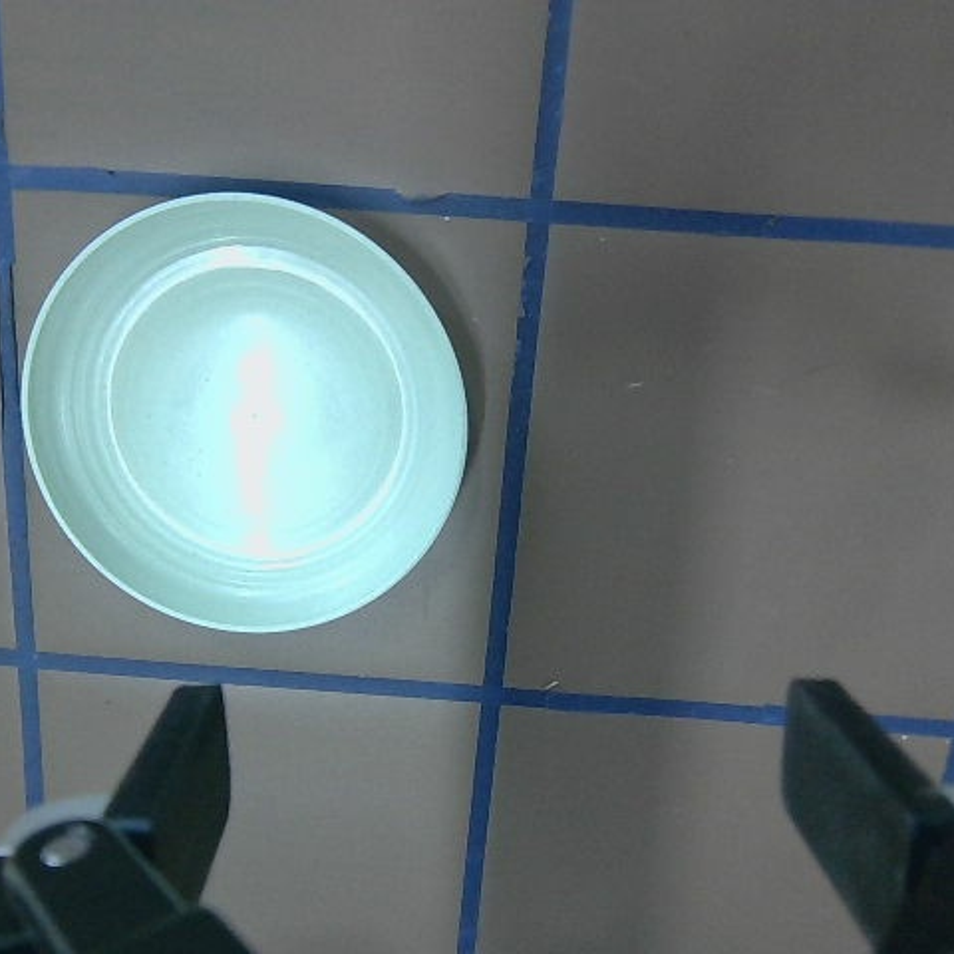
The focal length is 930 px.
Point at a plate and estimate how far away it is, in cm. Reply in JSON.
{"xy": [243, 398], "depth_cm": 42.1}
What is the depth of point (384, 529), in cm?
42.9
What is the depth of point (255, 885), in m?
0.506
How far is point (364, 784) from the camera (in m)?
0.485
